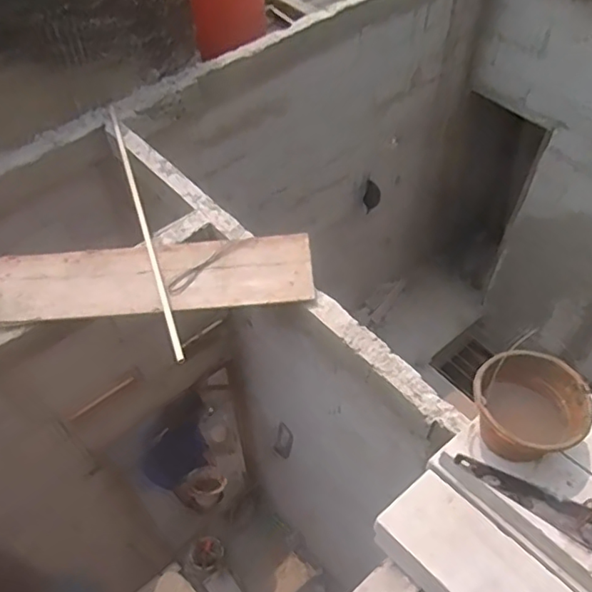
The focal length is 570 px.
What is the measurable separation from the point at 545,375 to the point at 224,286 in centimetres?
122.5

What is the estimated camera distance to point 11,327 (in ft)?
6.835

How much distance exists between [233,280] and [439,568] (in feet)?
4.203

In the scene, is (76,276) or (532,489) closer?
(532,489)

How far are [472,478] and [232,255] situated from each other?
128.0 cm

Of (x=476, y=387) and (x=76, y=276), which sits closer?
(x=476, y=387)

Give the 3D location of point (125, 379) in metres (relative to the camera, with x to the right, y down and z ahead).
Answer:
(-0.840, 0.411, 2.765)

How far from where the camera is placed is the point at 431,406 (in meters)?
1.887

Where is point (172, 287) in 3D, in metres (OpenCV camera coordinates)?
(-0.468, -0.027, 2.159)

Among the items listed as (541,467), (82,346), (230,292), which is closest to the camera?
(541,467)

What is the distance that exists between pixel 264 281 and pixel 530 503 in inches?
49.15

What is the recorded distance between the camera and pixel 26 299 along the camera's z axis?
214.7 cm

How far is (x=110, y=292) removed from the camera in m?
2.145

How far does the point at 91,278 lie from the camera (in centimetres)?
220.3

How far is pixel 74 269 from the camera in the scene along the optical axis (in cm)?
222.8

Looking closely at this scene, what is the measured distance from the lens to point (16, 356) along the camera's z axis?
220.0 centimetres

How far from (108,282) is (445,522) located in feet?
4.867

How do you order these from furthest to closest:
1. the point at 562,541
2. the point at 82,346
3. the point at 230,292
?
the point at 82,346, the point at 230,292, the point at 562,541

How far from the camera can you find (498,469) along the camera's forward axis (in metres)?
1.388

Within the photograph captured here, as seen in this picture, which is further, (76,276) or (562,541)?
(76,276)

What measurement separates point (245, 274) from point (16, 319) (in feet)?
2.831

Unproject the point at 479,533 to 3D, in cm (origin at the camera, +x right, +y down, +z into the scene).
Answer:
(44.0, 57.0, 133.0)

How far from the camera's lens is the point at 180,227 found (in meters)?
2.512
